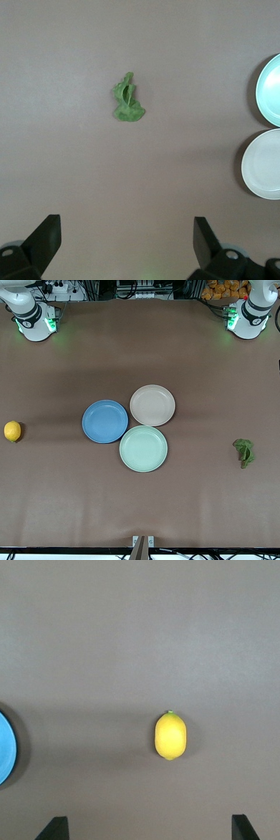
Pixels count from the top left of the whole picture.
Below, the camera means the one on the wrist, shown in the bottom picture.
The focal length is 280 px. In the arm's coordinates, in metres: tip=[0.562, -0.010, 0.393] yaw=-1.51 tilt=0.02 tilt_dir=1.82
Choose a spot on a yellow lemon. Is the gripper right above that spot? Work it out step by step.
Yellow lemon: at (170, 735)
Spot straight below the gripper: (164, 728)
Error right in the picture ≈ 0.011 m
Error up in the picture ≈ -0.011 m
Picture right, in the arm's axes = (cos(yaw), sin(yaw)) = (cos(-1.51), sin(-1.51)) = (0.061, -0.998)
Picture up, in the arm's axes = (-sin(yaw), cos(yaw)) = (0.998, 0.061)
Move = error right * picture right + error up * picture up = 0.011 * (0.061, -0.998) + (-0.011) * (0.998, 0.061) = (-0.010, -0.012) m
New position = tip + move = (0.562, -0.010) + (-0.010, -0.012) = (0.552, -0.022) m
Distance to move = sqrt((-0.010)^2 + (-0.012)^2) = 0.016 m
Lined up (within 0.02 m)? 0.016 < 0.02, so yes
